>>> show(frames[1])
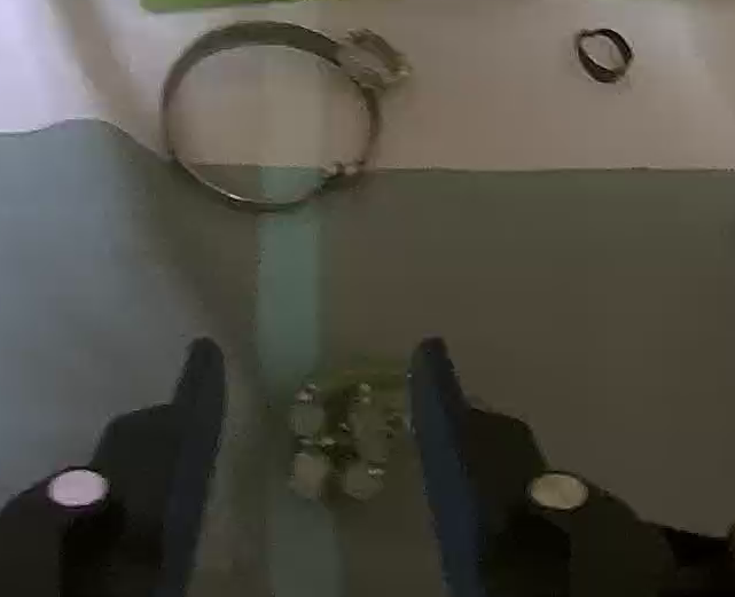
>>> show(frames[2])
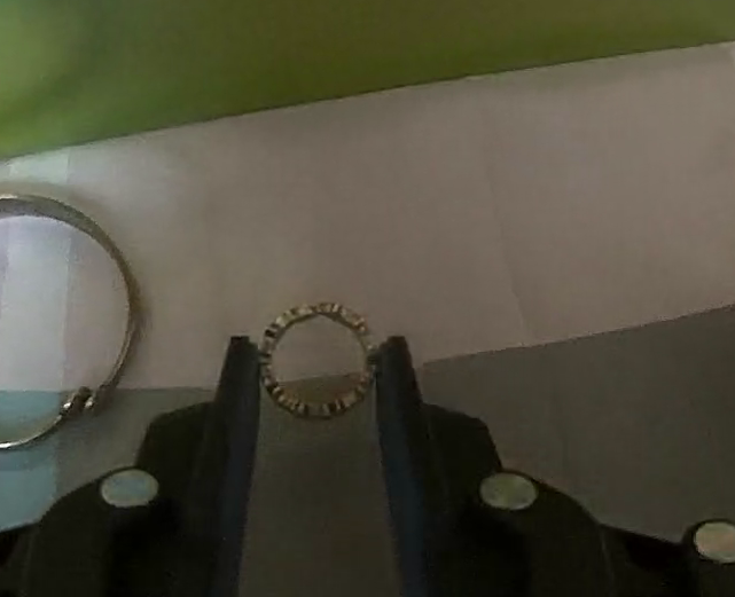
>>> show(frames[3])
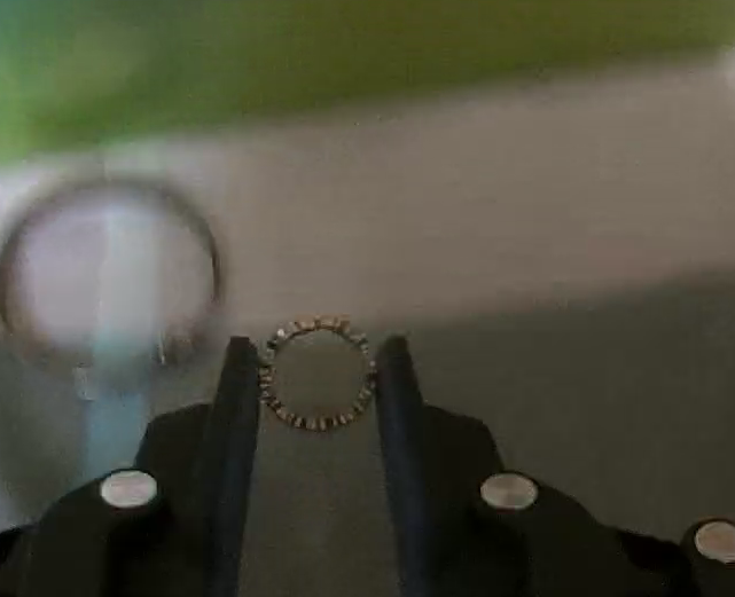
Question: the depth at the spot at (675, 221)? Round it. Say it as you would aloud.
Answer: Twenty centimetres.

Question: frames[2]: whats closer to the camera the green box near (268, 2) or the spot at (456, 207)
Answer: The green box near (268, 2).

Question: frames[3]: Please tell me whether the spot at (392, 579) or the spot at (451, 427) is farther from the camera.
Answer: The spot at (392, 579).

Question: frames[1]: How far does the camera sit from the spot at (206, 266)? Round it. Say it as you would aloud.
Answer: Seventeen centimetres.

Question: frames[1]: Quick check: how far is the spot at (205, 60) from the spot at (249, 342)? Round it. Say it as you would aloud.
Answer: Nine centimetres.

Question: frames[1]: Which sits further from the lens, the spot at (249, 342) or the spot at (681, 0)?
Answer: The spot at (681, 0).

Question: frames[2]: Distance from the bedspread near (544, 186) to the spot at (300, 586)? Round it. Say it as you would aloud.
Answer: Eleven centimetres.

